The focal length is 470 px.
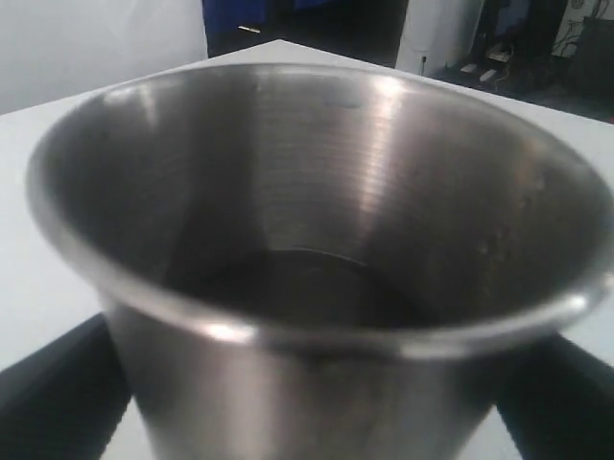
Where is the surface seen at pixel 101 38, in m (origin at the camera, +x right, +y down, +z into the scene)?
(-0.197, -0.164, 0.460)

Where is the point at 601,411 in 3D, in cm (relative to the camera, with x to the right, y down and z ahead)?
(4.9, 3.3, 7.8)

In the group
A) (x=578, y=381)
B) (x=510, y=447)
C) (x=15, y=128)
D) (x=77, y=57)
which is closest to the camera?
(x=578, y=381)

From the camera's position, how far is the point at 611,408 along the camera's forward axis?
0.08 metres

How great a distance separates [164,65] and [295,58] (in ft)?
0.49

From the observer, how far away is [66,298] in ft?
0.68

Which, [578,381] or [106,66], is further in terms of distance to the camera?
[106,66]

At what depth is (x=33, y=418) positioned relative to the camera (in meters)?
0.08

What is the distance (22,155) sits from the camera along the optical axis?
0.31 metres

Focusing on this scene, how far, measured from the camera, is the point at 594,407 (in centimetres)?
8.0

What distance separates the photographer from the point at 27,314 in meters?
0.20

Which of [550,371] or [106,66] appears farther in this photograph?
[106,66]

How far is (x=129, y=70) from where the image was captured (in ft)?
1.64

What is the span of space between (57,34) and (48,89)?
5.0 cm

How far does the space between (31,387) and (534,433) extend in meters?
0.10

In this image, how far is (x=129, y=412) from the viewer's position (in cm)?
16.7

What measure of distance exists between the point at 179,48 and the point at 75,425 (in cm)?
51.8

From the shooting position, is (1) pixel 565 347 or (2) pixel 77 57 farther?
(2) pixel 77 57

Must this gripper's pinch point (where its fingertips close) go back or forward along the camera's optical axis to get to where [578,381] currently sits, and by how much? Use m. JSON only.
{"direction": "back", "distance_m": 0.035}

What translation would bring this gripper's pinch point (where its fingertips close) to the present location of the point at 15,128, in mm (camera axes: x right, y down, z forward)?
(-210, -89, 224)

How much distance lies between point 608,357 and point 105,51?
473 millimetres

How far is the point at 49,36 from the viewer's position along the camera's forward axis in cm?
41.7

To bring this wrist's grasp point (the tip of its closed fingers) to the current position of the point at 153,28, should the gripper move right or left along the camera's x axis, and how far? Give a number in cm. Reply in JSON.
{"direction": "left", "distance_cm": 16.4}

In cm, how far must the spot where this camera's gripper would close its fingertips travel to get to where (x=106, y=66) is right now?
44.4

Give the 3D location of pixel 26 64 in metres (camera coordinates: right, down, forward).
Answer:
(-0.238, -0.123, 0.408)

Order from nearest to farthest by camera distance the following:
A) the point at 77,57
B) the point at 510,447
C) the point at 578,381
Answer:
1. the point at 578,381
2. the point at 510,447
3. the point at 77,57
